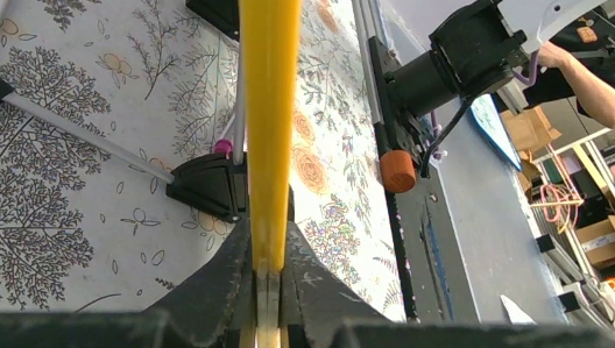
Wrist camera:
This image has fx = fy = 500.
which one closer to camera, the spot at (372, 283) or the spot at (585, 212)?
The spot at (372, 283)
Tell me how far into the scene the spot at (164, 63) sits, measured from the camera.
28.7 centimetres
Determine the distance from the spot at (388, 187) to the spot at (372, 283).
12.6 centimetres
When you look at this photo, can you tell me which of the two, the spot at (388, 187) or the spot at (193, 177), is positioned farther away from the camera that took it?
The spot at (388, 187)
